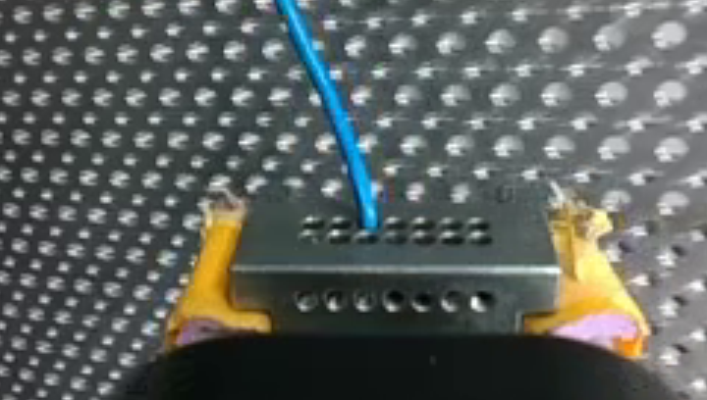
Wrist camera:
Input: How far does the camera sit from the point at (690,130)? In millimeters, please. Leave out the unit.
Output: 301
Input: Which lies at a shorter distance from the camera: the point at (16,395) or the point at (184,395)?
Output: point at (184,395)
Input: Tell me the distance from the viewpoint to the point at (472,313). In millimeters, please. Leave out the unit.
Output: 112
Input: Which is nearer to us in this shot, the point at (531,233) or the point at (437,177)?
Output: point at (531,233)
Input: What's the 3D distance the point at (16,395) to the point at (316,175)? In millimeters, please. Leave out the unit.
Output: 264
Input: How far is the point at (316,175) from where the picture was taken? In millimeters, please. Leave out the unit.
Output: 383
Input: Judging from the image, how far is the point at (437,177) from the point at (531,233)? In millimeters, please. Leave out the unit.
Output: 238
